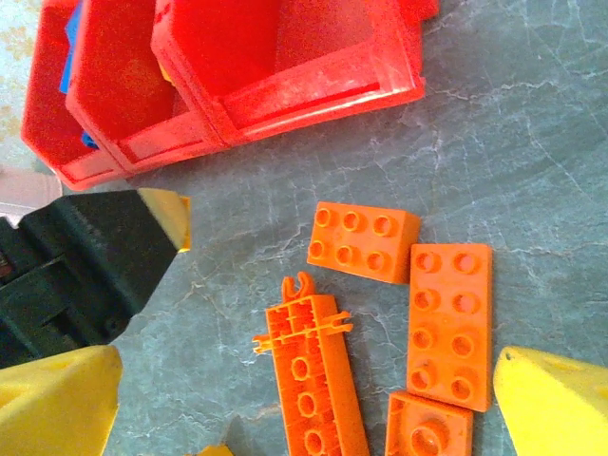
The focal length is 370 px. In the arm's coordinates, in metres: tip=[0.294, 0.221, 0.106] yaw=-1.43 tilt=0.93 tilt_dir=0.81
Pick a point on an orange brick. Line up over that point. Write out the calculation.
Orange brick: pixel (450, 290)
Spot straight below the gripper: (428, 343)
Offset right in the picture: about 0.010 m
Offset up in the picture: about 0.021 m
Picture right, in the arm's axes = (cos(yaw), sin(yaw)) = (cos(-1.43), sin(-1.43)) = (0.140, -0.990)
Picture up, in the arm's axes = (-sin(yaw), cos(yaw)) = (0.990, 0.140)
Move = offset right * picture right + offset up * picture up = 0.010 * (0.140, -0.990) + 0.021 * (0.990, 0.140) = (0.022, -0.007) m
New position = tip + move = (0.294, 0.221) + (0.022, -0.007) = (0.316, 0.214) m
Length of the move = sqrt(0.022^2 + (-0.007)^2) = 0.023 m
Already lined up (within 0.02 m)? 0.023 >= 0.02, so no
